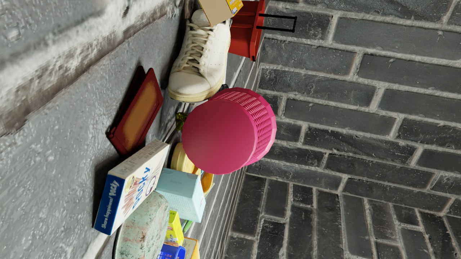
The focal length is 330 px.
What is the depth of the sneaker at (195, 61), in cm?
58.8
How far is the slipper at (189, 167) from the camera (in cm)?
77.5
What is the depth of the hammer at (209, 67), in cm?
73.2
